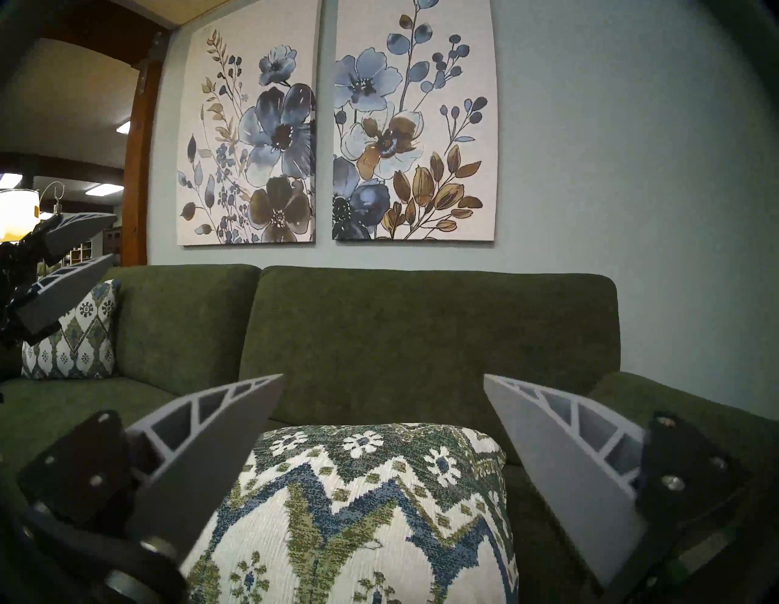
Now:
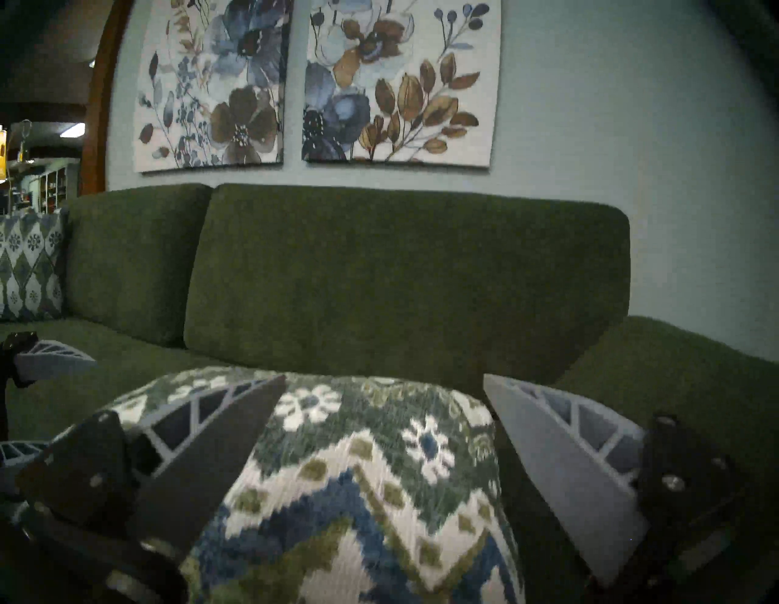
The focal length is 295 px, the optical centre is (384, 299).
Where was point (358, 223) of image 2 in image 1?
[385, 301]
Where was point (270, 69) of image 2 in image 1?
[302, 162]
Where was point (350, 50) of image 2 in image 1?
[370, 146]
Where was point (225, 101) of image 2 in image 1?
[263, 188]
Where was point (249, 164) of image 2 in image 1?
[286, 242]
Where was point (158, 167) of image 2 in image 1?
[201, 242]
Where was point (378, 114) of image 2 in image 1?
[396, 200]
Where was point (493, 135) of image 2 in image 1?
[495, 215]
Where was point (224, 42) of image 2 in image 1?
[259, 134]
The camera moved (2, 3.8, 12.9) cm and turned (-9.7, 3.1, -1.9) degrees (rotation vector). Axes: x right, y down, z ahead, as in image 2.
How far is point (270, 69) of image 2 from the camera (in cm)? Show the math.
Match in image 1: (302, 162)
Lens distortion: too large to triangulate
Depth ~ 90.8 cm
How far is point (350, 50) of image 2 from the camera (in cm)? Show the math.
Match in image 1: (370, 146)
Lens distortion: too large to triangulate
Depth ~ 83.5 cm
